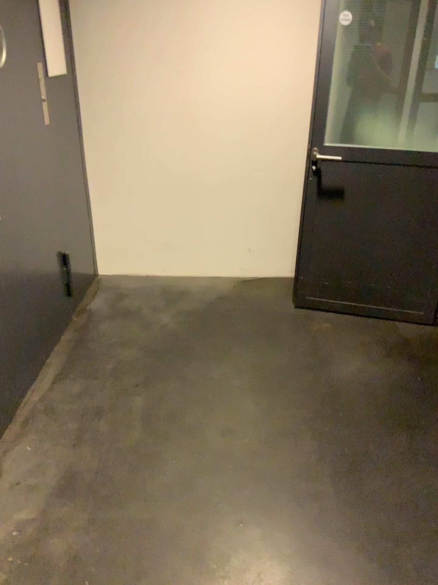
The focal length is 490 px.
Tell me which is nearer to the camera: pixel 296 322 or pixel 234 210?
pixel 296 322

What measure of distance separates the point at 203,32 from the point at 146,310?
5.74 feet

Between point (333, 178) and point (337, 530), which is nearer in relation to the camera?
point (337, 530)

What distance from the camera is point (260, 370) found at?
2.59m

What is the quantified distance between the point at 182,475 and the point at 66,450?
0.52 m

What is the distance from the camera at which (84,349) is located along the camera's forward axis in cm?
275

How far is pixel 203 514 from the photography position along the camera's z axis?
1788mm

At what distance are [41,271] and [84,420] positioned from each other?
2.64 feet

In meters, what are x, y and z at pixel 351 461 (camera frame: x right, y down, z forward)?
(0.55, 0.72, 2.00)

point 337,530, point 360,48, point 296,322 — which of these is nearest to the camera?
point 337,530

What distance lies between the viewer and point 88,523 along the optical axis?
1.75 m

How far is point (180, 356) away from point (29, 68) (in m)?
1.63

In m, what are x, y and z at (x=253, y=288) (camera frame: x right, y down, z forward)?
(0.25, 0.01, 3.47)

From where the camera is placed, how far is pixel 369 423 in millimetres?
2209

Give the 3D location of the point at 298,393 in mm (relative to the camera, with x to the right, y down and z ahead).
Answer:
(400, 529, 2408)

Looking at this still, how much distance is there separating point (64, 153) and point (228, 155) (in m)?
1.06

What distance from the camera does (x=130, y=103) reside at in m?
3.12

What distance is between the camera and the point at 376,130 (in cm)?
263

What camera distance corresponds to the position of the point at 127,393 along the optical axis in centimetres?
241

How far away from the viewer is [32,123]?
2363mm

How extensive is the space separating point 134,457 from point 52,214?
139 cm

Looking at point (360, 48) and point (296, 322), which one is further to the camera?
point (296, 322)

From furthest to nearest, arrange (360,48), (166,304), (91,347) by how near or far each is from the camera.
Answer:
1. (166,304)
2. (91,347)
3. (360,48)
